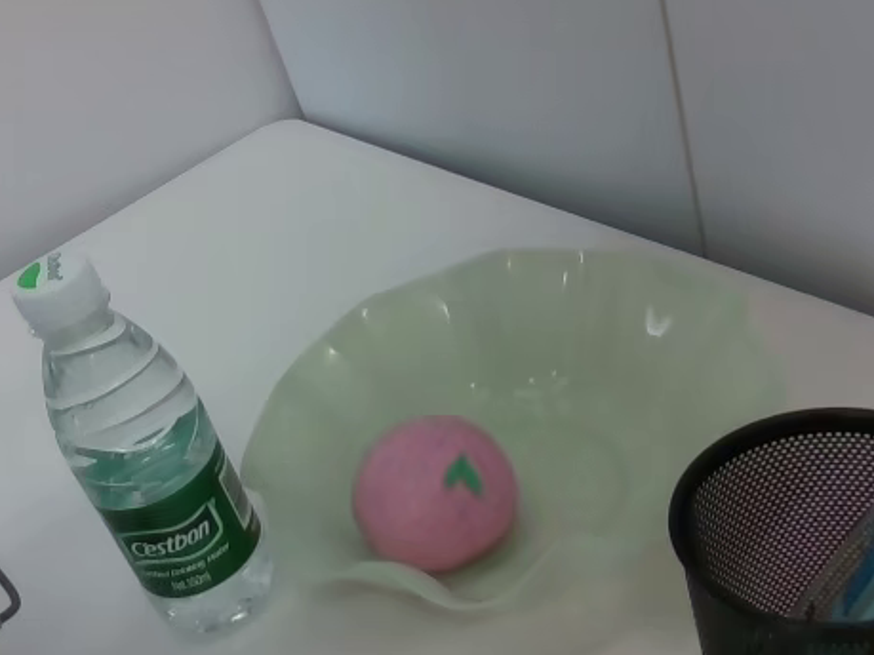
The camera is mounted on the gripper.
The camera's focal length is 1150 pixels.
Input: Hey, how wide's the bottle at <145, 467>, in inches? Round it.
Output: about 2 inches
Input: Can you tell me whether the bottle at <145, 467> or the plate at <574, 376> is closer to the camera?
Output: the bottle
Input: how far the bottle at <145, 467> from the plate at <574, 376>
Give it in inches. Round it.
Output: about 8 inches
